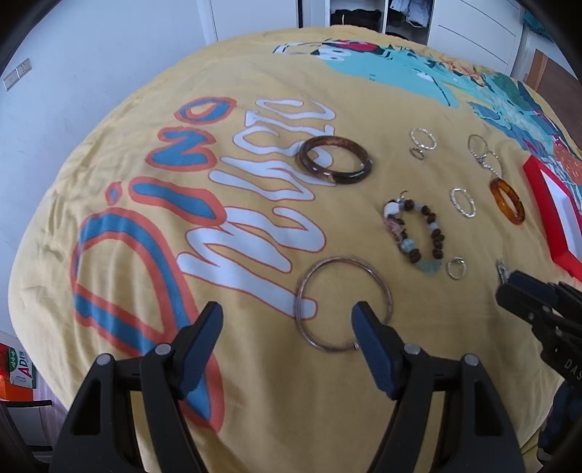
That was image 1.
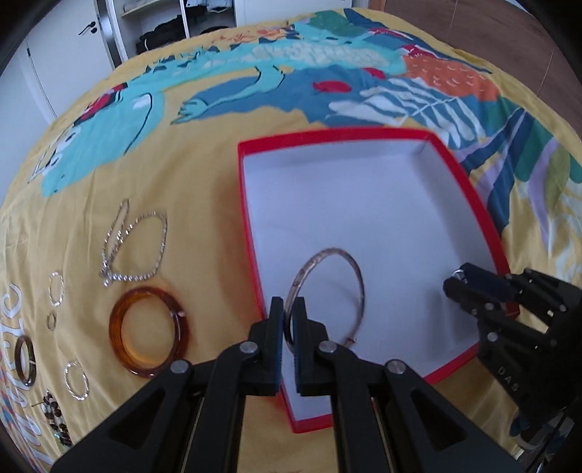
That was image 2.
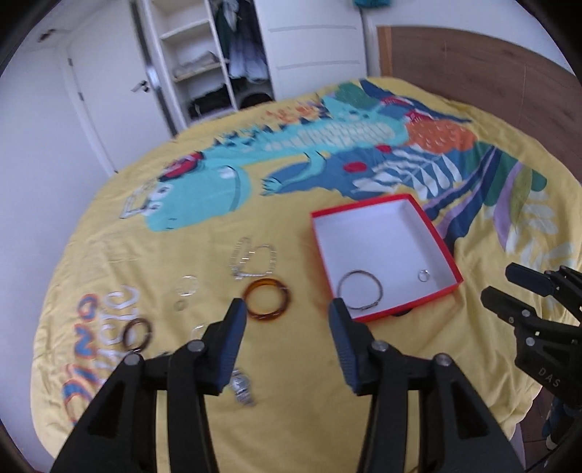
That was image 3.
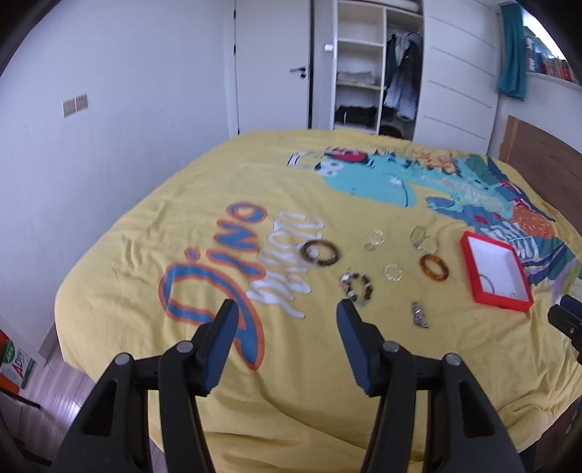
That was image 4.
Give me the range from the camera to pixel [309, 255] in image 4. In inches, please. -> 17.4
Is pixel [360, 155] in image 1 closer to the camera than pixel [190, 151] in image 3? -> yes
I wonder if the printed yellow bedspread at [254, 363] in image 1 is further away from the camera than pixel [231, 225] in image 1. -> no
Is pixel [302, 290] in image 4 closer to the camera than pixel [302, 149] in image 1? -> no
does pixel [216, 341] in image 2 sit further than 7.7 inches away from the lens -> no
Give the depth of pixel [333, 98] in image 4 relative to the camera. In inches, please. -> 52.6
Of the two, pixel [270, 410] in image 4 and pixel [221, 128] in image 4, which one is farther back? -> pixel [221, 128] in image 4
